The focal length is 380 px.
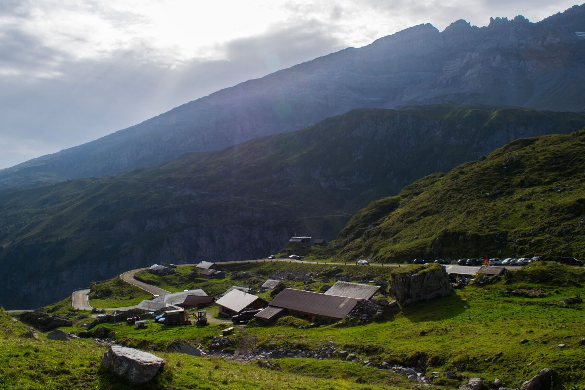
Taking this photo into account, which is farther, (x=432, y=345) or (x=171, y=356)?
(x=432, y=345)

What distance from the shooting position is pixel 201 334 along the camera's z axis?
47248mm

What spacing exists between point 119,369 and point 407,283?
38147 millimetres

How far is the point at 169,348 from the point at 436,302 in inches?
1246

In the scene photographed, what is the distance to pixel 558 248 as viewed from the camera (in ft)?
204

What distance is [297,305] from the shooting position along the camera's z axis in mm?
54824

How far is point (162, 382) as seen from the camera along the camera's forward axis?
18.0m

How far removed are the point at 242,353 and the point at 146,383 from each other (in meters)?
23.7

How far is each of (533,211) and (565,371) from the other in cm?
6323

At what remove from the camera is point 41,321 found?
184ft

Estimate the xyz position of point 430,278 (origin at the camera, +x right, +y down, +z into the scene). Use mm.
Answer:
(18002, 10948, 48154)

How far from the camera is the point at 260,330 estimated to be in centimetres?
4831

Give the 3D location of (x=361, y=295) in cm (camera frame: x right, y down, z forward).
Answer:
(1019, 1476, 5428)

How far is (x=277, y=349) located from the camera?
39000 millimetres

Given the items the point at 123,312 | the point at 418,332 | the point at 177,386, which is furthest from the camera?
the point at 123,312

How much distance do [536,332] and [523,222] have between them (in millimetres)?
53194

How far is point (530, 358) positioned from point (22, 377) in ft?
96.9

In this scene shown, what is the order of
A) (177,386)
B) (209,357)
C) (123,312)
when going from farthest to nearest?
(123,312) > (209,357) > (177,386)

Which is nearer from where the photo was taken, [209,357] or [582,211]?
[209,357]

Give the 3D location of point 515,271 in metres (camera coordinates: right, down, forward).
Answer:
(30.14, 10.36, 49.58)

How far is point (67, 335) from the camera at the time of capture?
40381 millimetres

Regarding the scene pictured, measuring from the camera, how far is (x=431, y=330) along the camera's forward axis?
35.4 m

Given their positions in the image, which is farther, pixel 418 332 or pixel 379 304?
pixel 379 304
